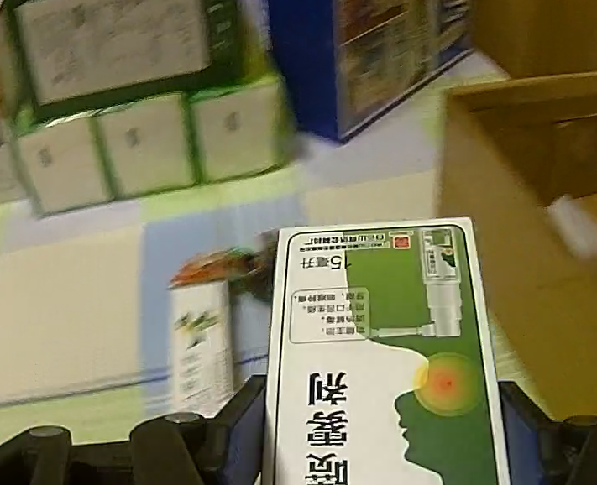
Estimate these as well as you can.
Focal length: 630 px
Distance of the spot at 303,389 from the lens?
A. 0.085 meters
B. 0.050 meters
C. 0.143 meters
C.
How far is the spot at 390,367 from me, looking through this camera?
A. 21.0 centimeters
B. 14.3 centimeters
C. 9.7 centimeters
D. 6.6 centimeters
B.
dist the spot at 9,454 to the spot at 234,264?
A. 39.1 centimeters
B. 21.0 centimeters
A.
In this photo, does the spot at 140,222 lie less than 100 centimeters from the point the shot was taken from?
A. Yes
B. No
A.
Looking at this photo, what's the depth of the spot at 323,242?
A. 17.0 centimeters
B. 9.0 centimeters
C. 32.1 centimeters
A.
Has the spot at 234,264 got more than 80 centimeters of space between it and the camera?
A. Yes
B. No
B.
